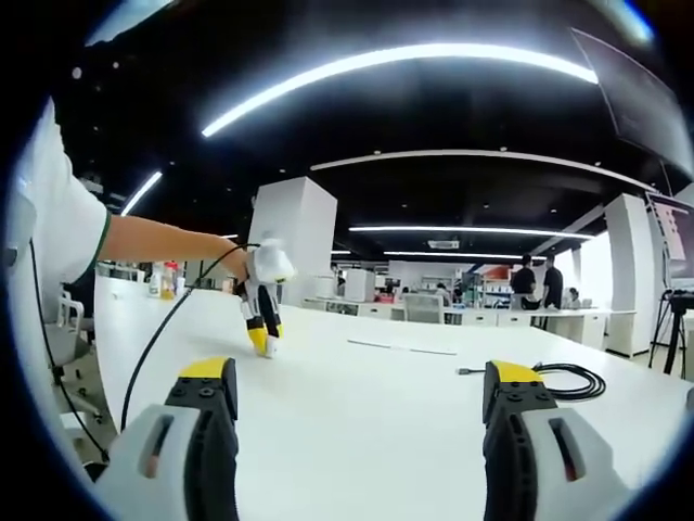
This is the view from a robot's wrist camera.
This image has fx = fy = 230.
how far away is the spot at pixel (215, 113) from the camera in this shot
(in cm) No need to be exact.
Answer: around 200 cm
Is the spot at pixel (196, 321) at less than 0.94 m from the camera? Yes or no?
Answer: yes
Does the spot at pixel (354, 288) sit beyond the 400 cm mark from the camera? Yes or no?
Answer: no
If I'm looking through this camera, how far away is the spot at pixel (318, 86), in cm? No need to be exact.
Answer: around 186 cm
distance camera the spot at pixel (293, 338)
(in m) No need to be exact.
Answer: around 0.57 m
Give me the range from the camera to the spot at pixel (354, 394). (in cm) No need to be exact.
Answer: around 27 cm
